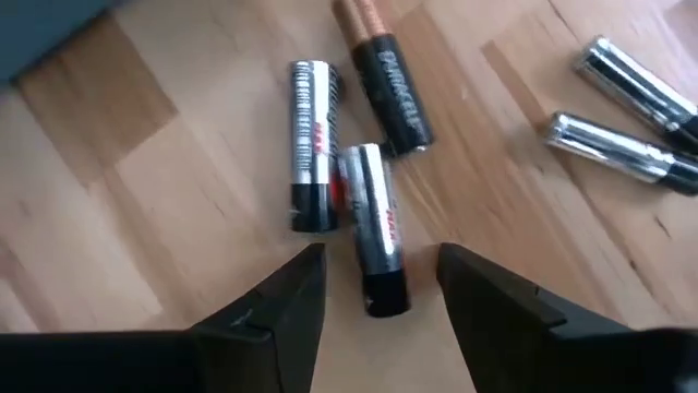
(1) Is distance camera to the spot at pixel column 401, row 119 smaller than 6 centimetres? Reply YES or NO.
Solution: NO
(2) Find the distance between the spot at pixel column 626, row 106 and the batteries located at column 371, row 223.
Solution: Just about 8.3 centimetres.
(3) Estimate depth: the batteries located at column 371, row 223.
Solution: It's about 10.0 centimetres away.
(4) Which is closest to the camera between the spot at pixel column 626, row 106 and the spot at pixel column 19, row 305?
Solution: The spot at pixel column 626, row 106 sits closer.
(5) Please report the distance between the lens and the spot at pixel column 140, row 86.
Solution: About 11.7 centimetres from the camera.
